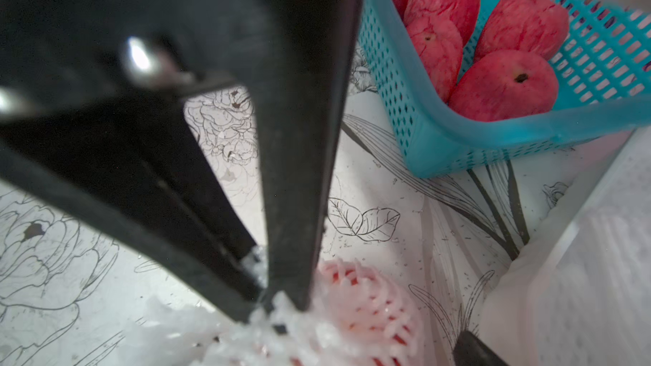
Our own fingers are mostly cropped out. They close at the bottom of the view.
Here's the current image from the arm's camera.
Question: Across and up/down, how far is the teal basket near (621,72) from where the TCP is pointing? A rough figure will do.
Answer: 26 cm to the right / 9 cm up

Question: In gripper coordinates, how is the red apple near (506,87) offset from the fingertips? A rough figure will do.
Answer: 12 cm to the right / 8 cm up / 13 cm forward

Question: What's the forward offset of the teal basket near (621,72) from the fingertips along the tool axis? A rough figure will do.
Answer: Approx. 19 cm

